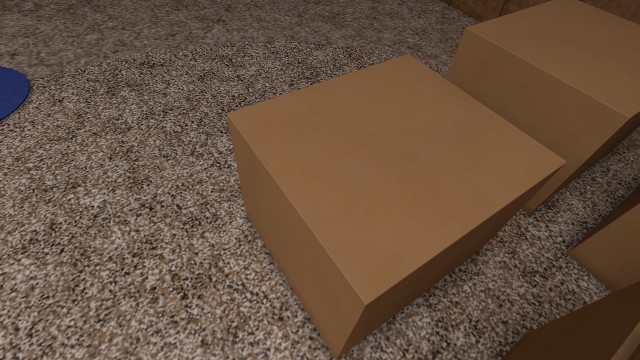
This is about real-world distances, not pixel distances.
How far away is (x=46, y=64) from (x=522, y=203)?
172.3cm

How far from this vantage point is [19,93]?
1.148m

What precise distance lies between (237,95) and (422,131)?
33.00 inches

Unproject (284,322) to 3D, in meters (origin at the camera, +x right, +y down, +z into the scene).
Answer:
(-0.081, 0.326, 0.731)

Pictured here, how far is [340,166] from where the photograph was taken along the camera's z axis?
1.844 ft

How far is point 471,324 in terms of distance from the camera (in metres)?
0.758

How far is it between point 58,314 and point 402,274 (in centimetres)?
76.2

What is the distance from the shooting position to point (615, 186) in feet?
3.541

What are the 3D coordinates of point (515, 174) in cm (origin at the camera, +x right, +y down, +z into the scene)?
(35.5, -1.0, 58.0)

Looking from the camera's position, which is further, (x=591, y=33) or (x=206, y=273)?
(x=591, y=33)

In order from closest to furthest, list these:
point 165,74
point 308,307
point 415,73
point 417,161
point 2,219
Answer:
point 417,161 → point 308,307 → point 415,73 → point 2,219 → point 165,74

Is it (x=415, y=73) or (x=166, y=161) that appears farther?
(x=166, y=161)

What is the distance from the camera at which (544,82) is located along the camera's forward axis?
795mm

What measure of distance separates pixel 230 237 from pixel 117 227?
30.1 cm

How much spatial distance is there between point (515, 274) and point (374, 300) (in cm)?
62.2

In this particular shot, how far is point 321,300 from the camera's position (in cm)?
59.0

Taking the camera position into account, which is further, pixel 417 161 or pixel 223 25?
pixel 223 25

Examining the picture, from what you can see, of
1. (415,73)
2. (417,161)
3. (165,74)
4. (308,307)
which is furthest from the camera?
(165,74)

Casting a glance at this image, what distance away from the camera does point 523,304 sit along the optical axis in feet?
2.617

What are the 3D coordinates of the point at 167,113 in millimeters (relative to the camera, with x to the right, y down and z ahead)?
(-550, -240, 1153)

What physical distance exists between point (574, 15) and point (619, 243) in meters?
0.723

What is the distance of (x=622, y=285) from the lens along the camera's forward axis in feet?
2.650

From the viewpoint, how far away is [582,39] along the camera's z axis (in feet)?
2.984
